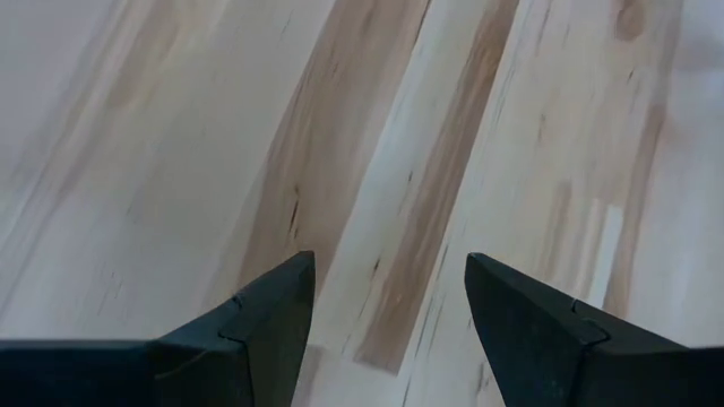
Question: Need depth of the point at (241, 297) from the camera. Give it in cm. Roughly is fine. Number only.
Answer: 7

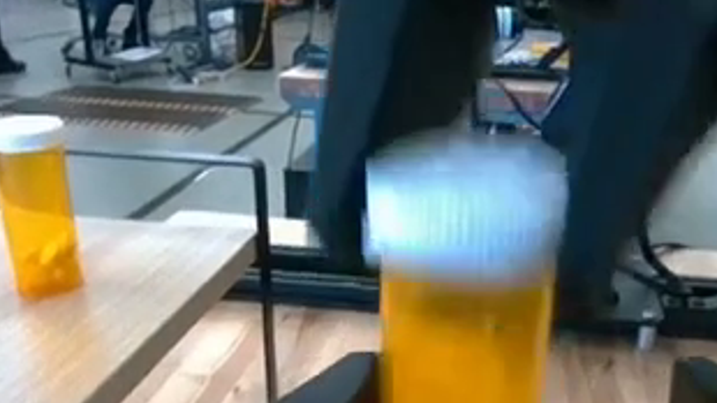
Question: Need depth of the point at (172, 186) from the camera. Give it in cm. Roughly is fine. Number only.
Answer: 345

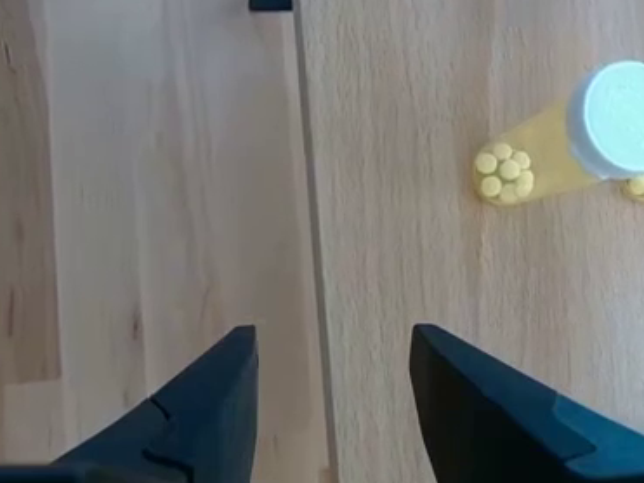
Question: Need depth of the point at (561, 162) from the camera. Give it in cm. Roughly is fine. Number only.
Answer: 15

